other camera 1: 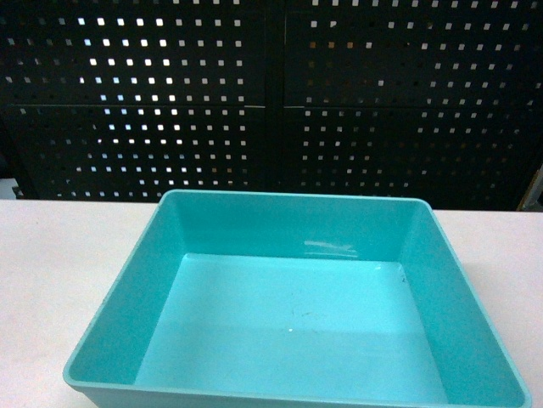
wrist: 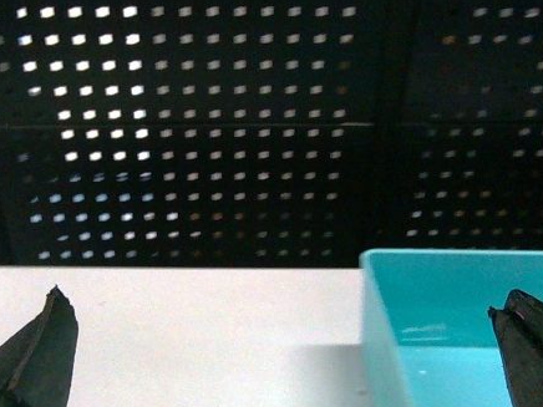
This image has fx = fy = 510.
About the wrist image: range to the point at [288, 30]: 68 cm
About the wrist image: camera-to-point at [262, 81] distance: 72 cm
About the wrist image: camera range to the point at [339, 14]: 68 cm
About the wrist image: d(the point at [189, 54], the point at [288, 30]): 14 cm
